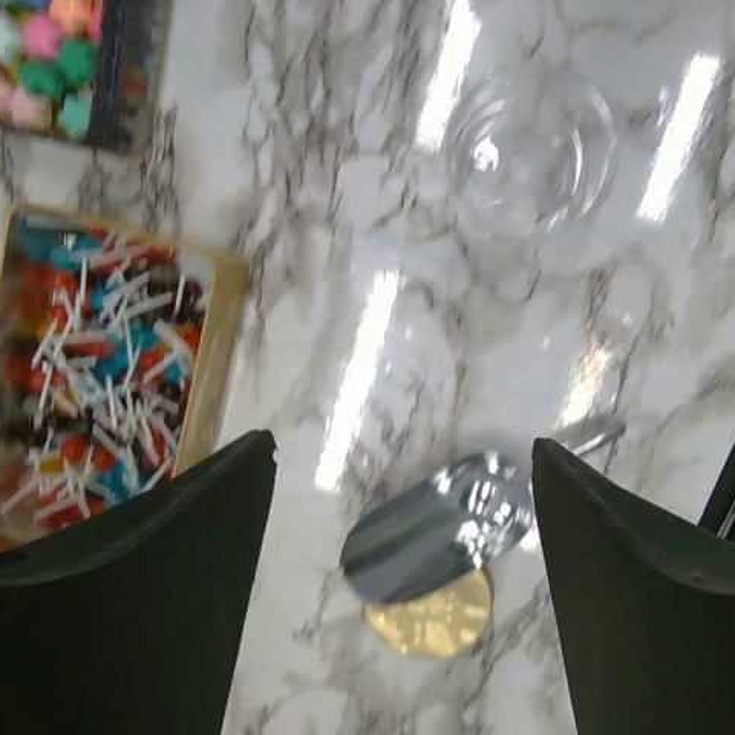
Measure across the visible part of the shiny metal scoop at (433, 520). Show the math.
Actual size ≈ 5.9 cm
Edge pixels: (413, 487), (464, 573)
Size in pixels = √((464 − 413)² + (573 − 487)²) = 100 px
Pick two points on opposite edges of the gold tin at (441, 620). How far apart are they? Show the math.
Actual size ≈ 7.5 cm
Edge pixels: (382, 639), (491, 605)
Size in pixels = √((491 − 382)² + (639 − 605)²) = 114 px
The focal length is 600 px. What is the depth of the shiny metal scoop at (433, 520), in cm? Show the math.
Distance from the camera = focal length × actual size / size in pixels = 600 × 5.9 / 100 = 35.4 cm
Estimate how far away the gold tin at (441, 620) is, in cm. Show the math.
Distance from the camera = focal length × actual size / size in pixels = 600 × 7.5 / 114 = 39.5 cm
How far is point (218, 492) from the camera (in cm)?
10.9
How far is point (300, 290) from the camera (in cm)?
35.9
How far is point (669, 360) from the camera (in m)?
0.355
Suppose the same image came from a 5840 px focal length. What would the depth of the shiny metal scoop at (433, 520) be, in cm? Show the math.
Distance from the camera = focal length × actual size / size in pixels = 5840 × 5.9 / 100 = 344.6 cm
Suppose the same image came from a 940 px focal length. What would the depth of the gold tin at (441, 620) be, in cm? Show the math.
Distance from the camera = focal length × actual size / size in pixels = 940 × 7.5 / 114 = 61.8 cm
